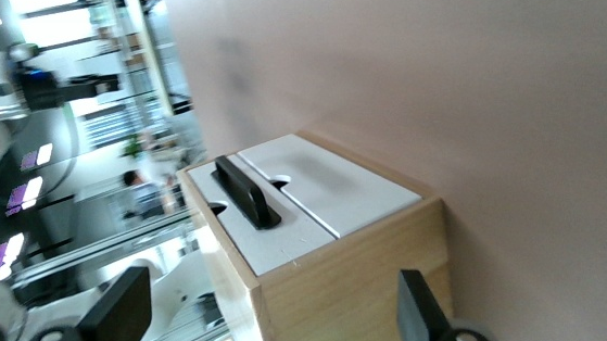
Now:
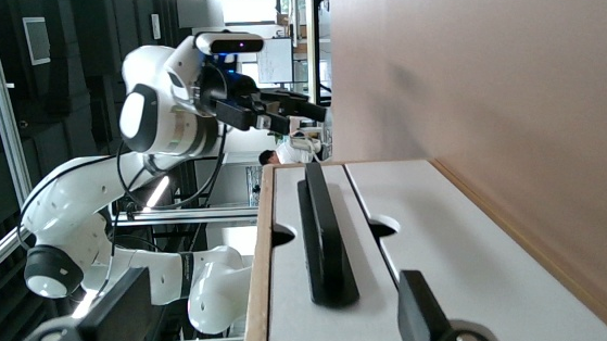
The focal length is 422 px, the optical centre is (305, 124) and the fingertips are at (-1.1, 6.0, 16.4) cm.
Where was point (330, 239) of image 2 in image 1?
[256, 192]
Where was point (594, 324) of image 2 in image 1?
[399, 188]
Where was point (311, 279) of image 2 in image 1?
[250, 220]
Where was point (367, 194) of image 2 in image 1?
[263, 166]
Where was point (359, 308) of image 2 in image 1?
[284, 224]
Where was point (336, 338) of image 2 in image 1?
[277, 239]
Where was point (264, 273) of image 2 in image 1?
[220, 227]
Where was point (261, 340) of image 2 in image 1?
[237, 255]
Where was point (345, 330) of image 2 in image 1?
[280, 235]
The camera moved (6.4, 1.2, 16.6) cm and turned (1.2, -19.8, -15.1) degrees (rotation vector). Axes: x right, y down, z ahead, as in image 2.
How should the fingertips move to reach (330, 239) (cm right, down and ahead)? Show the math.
Same point in image 1: (256, 192)
Lens distortion: small
Corrected for the turn = (256, 192) rotated by (-1.2, 19.8, 15.1) degrees = (384, 206)
Parallax in x = 384 - 330 = 54 px
Pixels from centre = 384 - 305 = 79 px
Depth = (focal length · move right - pixels from centre · move ahead) / parallax = (422 · 6.4 - 79 · 16.6) / 54 = (2700.8 - 1311.4) / 54 = 1389.4 / 54 = 25.7 cm
Right of the camera = (x - centre x) · depth / focal length = (330 - 305) · 25.7 / 422 = 1.5 cm
Down from the camera = (y - centre y) · depth / focal length = (239 - 124) · 25.7 / 422 = 7.0 cm
From the fingertips = (right, down, depth) - fingertips = (1.5, 7.0, 25.7) - (-1.1, 6.0, 16.4) = (2.6, 1.0, 9.3) cm
Between the fingers? no
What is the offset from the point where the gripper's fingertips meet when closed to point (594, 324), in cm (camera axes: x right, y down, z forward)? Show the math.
Same point in image 1: (399, 188)
Lens distortion: small
Corrected for the turn = (399, 188) rotated by (-1.2, 19.8, 15.1) degrees = (545, 254)
Parallax in y = 254 - 324 = -70 px
Pixels from centre = 254 - 124 = 130 px
Depth = (focal length · move down - pixels from centre · move ahead) / parallax = (422 · 1.2 - 130 · 16.6) / (-70) = (506.4 - 2158) / (-70) = -1651.6 / (-70) = 23.6 cm
Right of the camera ≈ 16.4 cm
Down from the camera ≈ 11.3 cm
From the fingertips = (right, down, depth) - fingertips = (16.4, 11.3, 23.6) - (-1.1, 6.0, 16.4) = (17.5, 5.3, 7.2) cm
Between the fingers? no
